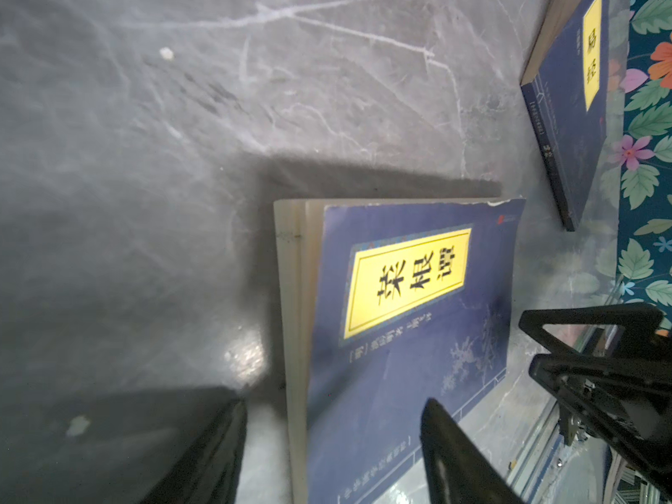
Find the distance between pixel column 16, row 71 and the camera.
6.1 centimetres
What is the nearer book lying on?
It is lying on a grey, marbled surface.
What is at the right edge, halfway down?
A black gripper
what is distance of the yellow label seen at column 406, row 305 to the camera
12.5 centimetres
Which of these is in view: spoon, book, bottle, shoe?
Book
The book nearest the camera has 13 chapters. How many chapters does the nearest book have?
13 chapters
